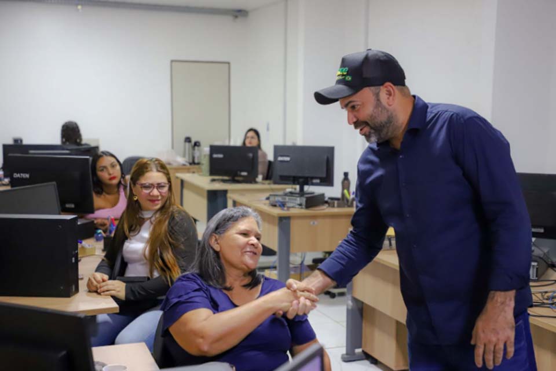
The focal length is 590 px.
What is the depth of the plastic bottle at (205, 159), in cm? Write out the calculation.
Edges: (205, 147), (205, 175)
Physical span: about 33.0 cm
Apparent span = 175 - 147 = 28 px
Distance = focal length * physical span / apparent span = 590 * 33.0 / 28 = 695.4 cm
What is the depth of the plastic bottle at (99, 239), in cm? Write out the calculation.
Edges: (96, 229), (103, 250)
Physical span: about 13.6 cm
Apparent span = sqrt((103 - 96)^2 + (250 - 229)^2) = 22 px
Distance = focal length * physical span / apparent span = 590 * 13.6 / 22 = 364.7 cm
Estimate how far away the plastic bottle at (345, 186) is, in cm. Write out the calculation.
Edges: (346, 171), (345, 204)
Physical span: about 29.0 cm
Apparent span = sqrt((346 - 345)^2 + (204 - 171)^2) = 33 px
Distance = focal length * physical span / apparent span = 590 * 29.0 / 33 = 518.5 cm
